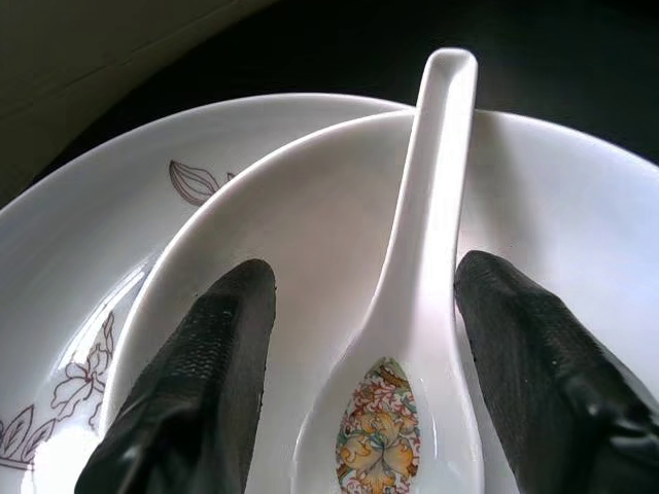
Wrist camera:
In this image, the depth of the white ceramic spoon at (x=430, y=225) is roughly 11.5 cm.
The small white bowl at (x=578, y=236) is at a depth of 12.0 cm.
Between point (x=313, y=356) and point (x=561, y=377), the lens is nearest to point (x=561, y=377).
In the real scene, the white ceramic spoon at (x=430, y=225) and point (x=313, y=356) are separated by 4.8 cm, point to point.
